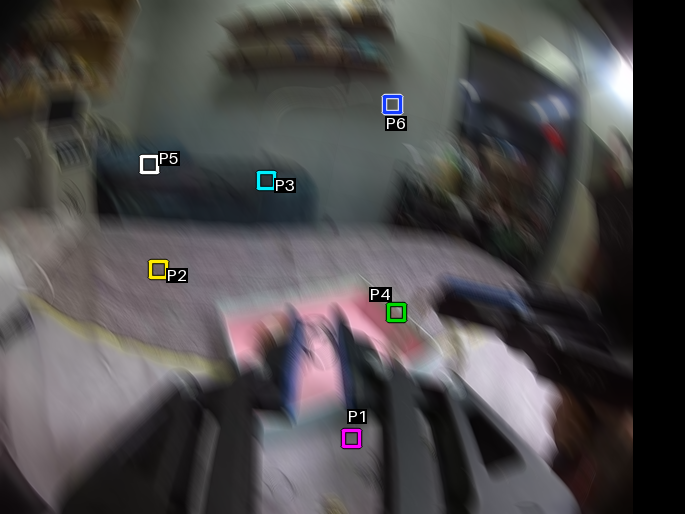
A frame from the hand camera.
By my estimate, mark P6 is 47.4 inches from the camera.
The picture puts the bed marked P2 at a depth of 14.3 inches.
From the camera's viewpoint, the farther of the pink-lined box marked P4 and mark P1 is the pink-lined box marked P4.
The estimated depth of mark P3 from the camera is 38.2 inches.
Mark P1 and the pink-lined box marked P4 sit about 6.2 inches from each other.
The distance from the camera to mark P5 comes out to 50.1 inches.
